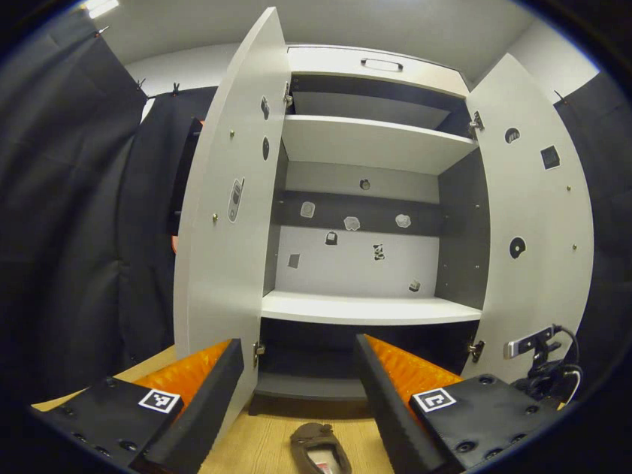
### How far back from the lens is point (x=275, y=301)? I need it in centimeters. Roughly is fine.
Approximately 52 centimeters

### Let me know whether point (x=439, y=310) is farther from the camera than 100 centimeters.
No

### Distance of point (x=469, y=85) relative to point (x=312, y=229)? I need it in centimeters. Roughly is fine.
Approximately 74 centimeters

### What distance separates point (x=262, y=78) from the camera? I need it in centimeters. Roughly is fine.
Approximately 29 centimeters

